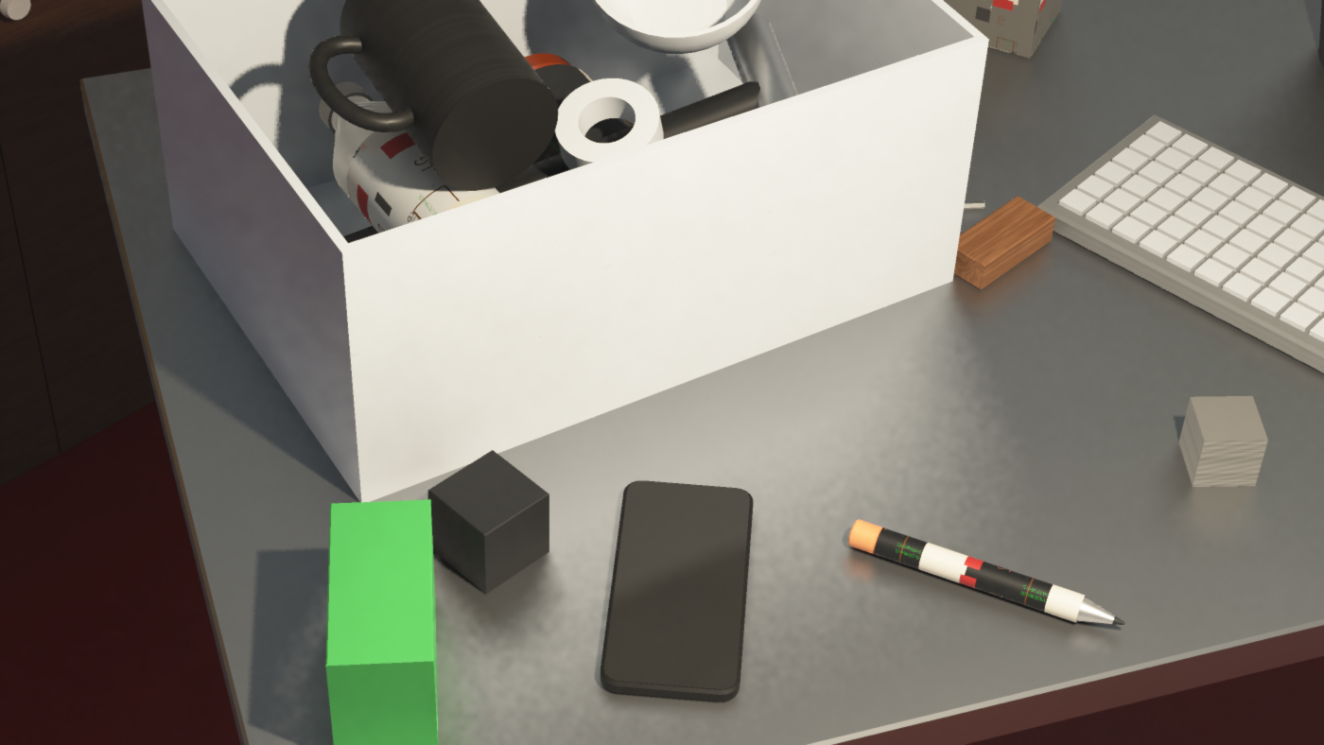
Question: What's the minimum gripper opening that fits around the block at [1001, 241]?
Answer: For the block at [1001, 241], the width is 0.1 feet.

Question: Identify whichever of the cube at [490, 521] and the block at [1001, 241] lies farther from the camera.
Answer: Of the cube at [490, 521] and the block at [1001, 241], the one with the larger depth is the block.

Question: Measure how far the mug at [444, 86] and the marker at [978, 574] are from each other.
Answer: In the real scene, the mug at [444, 86] and the marker at [978, 574] are separated by 1.2 feet, point to point.

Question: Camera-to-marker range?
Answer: The depth of the marker is 3.9 feet.

